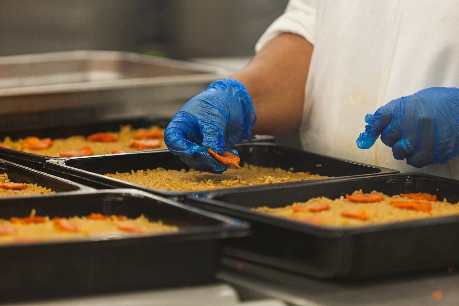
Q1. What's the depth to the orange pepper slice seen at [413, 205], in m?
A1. Close to 0.806m.

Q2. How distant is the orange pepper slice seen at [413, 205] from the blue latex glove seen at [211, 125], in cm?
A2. My estimate is 24.2cm.

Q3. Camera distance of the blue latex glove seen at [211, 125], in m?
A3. 0.920m or so.

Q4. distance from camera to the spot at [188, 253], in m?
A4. I'd say 0.692m.

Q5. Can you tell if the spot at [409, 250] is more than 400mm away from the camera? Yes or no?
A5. Yes.

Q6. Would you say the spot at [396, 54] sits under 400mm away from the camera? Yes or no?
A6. No.

